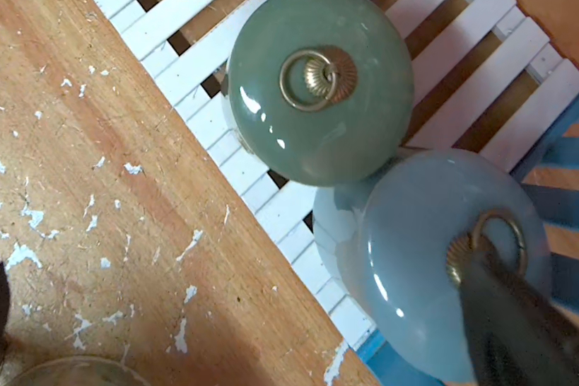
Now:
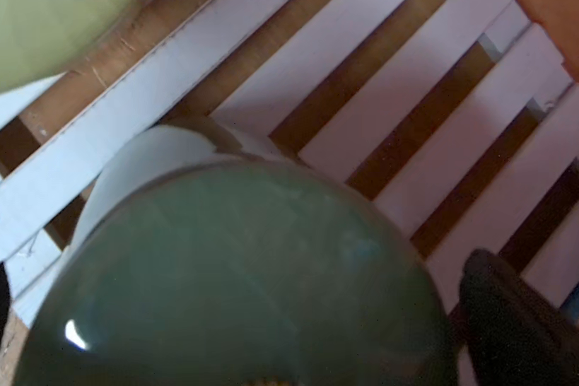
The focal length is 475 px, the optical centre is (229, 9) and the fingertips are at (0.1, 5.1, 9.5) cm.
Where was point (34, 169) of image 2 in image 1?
[195, 51]
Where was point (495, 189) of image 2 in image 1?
[470, 83]
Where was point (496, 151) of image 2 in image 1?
[470, 58]
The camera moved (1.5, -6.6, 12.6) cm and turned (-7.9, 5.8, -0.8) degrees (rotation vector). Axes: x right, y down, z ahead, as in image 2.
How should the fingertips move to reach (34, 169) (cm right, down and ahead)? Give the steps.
In image 1: (195, 51)
Lens distortion: small
With the camera's turn undone = (195, 51) rotated by (7.9, -5.8, 0.8) degrees = (146, -15)
Disparity in y = -15 - 169 = -184 px
Pixels from centre = -15 - 9 = -24 px
Depth = (focal length * move down - pixels from centre * move ahead) / disparity = (475 * (-6.6) - (-24) * 12.6) / (-184) = (-3135 - (-302.4)) / (-184) = -2832.6 / (-184) = 15.4 cm
Right of the camera ≈ -6.3 cm
Down from the camera ≈ 4.9 cm
From the fingertips = (right, down, depth) - fingertips = (-6.3, 4.9, 15.4) - (0.1, 5.1, 9.5) = (-6.4, -0.2, 5.9) cm
Between the fingers? no
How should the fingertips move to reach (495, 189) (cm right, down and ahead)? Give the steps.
In image 1: (470, 83)
Lens distortion: small
With the camera's turn undone = (470, 83) rotated by (7.9, -5.8, 0.8) degrees = (409, 18)
Disparity in y = 18 - 189 = -171 px
Pixels from centre = 18 - 9 = 9 px
Depth = (focal length * move down - pixels from centre * move ahead) / disparity = (475 * (-6.6) - 9 * 12.6) / (-171) = (-3135 - 113.4) / (-171) = -3248.4 / (-171) = 19.0 cm
Right of the camera ≈ 10.7 cm
Down from the camera ≈ 6.8 cm
From the fingertips = (right, down, depth) - fingertips = (10.7, 6.8, 19.0) - (0.1, 5.1, 9.5) = (10.6, 1.7, 9.5) cm
Between the fingers? no
